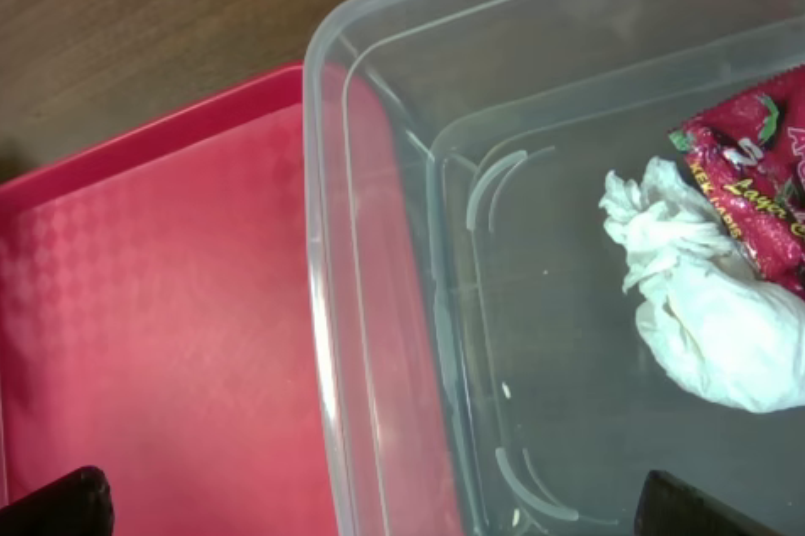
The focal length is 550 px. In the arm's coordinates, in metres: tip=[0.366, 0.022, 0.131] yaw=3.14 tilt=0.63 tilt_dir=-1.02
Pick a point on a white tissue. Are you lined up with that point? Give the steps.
White tissue: at (738, 339)
Spot straight below the gripper: (496, 411)
Error right in the image ≈ 0.076 m
Error up in the image ≈ 0.028 m
Image right, in the arm's axes = (cos(yaw), sin(yaw)) = (cos(3.14), sin(3.14)) = (-1.000, 0.002)
Image up, in the arm's axes = (-sin(yaw), cos(yaw)) = (-0.002, -1.000)
Move = error right × image right + error up × image up = 0.076 × (-1.000, 0.002) + 0.028 × (-0.002, -1.000) = (-0.076, -0.028) m
Goal = tip + move = (0.366, 0.022) + (-0.076, -0.028) = (0.290, -0.006) m
Distance to move = √((-0.076)² + (-0.028)²) = 0.081 m
Lined up (within 0.02 m)? 0.081 ≥ 0.02, so no
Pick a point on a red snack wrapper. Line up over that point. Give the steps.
Red snack wrapper: at (790, 185)
Spot straight below the gripper: (496, 411)
Error right in the image ≈ 0.098 m
Error up in the image ≈ 0.078 m
Image right, in the arm's axes = (cos(yaw), sin(yaw)) = (cos(3.14), sin(3.14)) = (-1.000, 0.002)
Image up, in the arm's axes = (-sin(yaw), cos(yaw)) = (-0.002, -1.000)
Move = error right × image right + error up × image up = 0.098 × (-1.000, 0.002) + 0.078 × (-0.002, -1.000) = (-0.098, -0.078) m
Goal = tip + move = (0.366, 0.022) + (-0.098, -0.078) = (0.268, -0.056) m
Distance to move = √((-0.098)² + (-0.078)²) = 0.125 m
Lined up before moving (within 0.02 m)? 0.125 ≥ 0.02, so no
